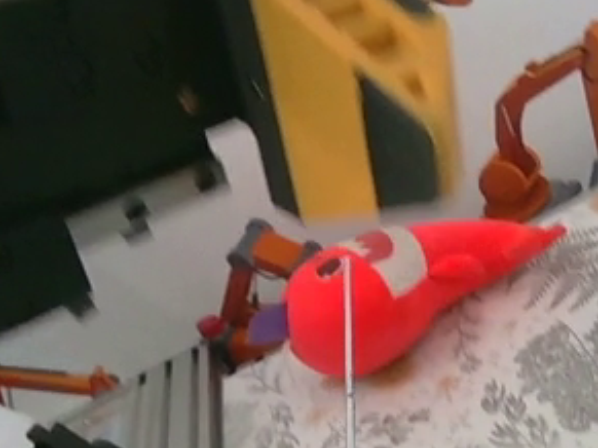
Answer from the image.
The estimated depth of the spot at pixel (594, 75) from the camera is 733 mm.
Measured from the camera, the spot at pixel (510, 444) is 495 mm away.
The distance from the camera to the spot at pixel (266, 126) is 194 mm.
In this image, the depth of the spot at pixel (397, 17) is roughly 160 mm.
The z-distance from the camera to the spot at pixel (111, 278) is 760 mm.
